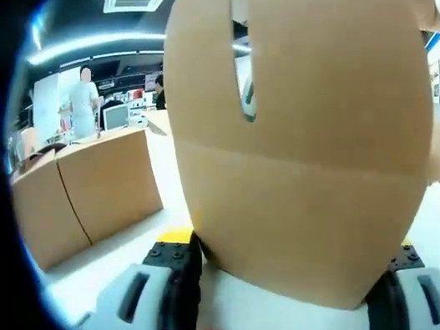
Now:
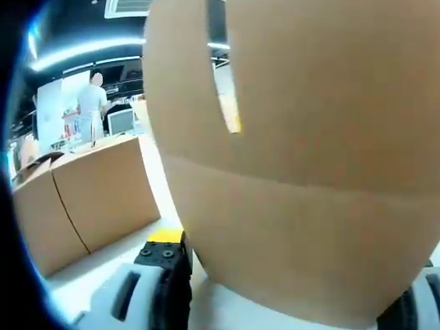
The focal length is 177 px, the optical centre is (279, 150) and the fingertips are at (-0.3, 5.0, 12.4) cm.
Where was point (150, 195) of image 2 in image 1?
[154, 186]
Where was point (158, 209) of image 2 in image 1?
[161, 200]
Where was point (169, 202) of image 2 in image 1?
[175, 190]
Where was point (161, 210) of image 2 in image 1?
[164, 202]
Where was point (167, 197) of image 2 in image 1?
[173, 186]
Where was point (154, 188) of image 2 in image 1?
[157, 179]
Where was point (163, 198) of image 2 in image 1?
[165, 190]
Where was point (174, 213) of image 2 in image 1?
[181, 200]
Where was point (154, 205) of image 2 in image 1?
[158, 196]
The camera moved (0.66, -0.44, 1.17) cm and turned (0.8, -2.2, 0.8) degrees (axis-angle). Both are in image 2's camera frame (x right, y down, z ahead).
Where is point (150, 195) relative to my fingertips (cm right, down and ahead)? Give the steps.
Same point in image 1: (154, 186)
Lens distortion: too large to triangulate
Depth by eye ≈ 13.0 cm
Right of the camera ≈ -12.2 cm
Down from the camera ≈ 4.3 cm
From the fingertips = (right, down, depth) - fingertips = (-12.2, 4.3, 13.0) - (-0.3, 5.0, 12.4) = (-11.9, -0.7, 0.6) cm
Is that point where the fingertips would close? no
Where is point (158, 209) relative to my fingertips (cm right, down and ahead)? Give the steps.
Same point in image 1: (161, 200)
Lens distortion: too large to triangulate
Depth by eye ≈ 13.8 cm
Right of the camera ≈ -12.1 cm
Down from the camera ≈ 5.9 cm
From the fingertips = (right, down, depth) - fingertips = (-12.1, 5.9, 13.8) - (-0.3, 5.0, 12.4) = (-11.8, 0.9, 1.4) cm
Is that point where the fingertips would close? no
